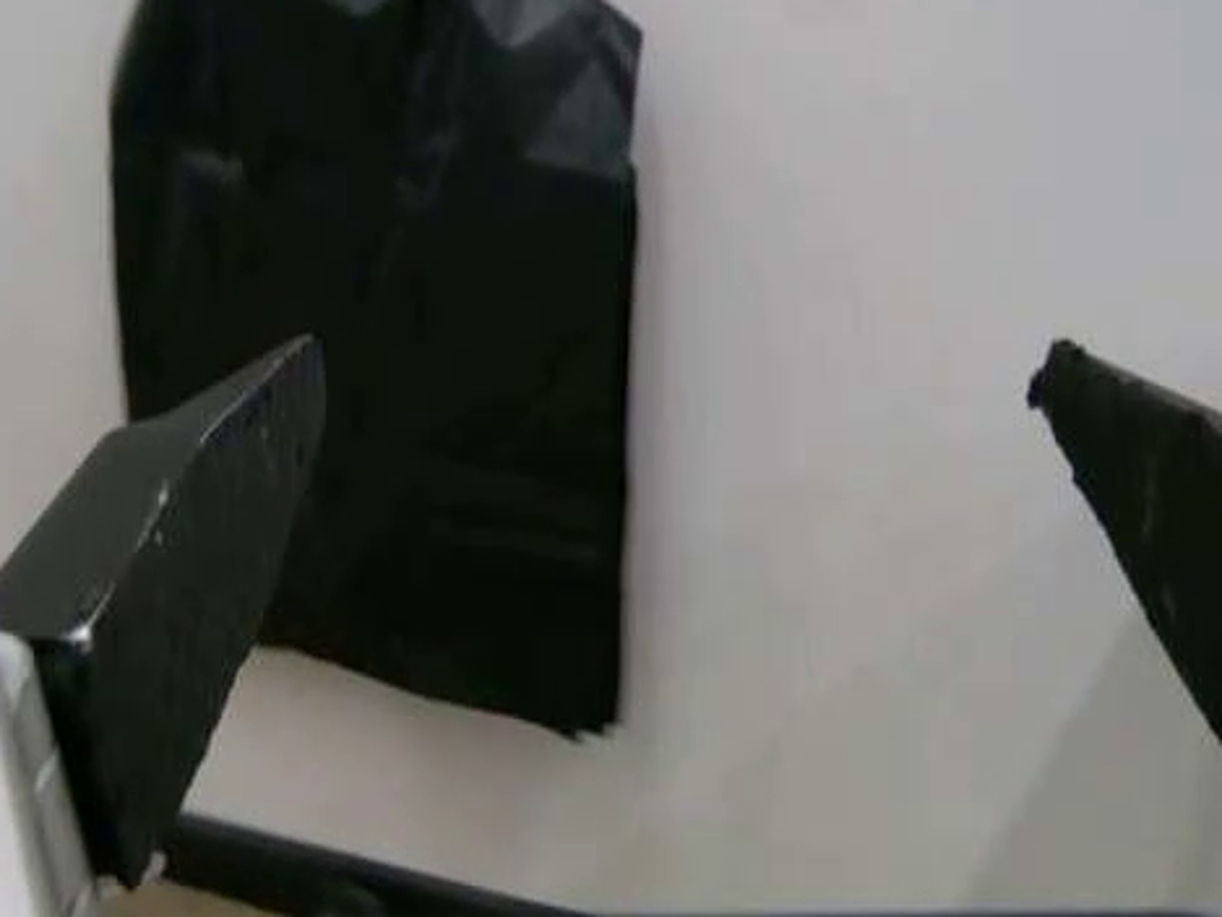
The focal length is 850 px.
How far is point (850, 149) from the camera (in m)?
0.456
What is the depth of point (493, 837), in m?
0.603
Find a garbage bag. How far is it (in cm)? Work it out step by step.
Location: (373, 95)
Opposite edges: (114, 224), (633, 238)
Size in the image = sqrt((633 - 114)^2 + (238 - 224)^2) = 519 px
Physical size: about 29.6 cm
Depth = focal length * physical size / size in the image = 850 * 29.6 / 519 = 48.5 cm
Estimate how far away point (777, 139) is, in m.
0.461
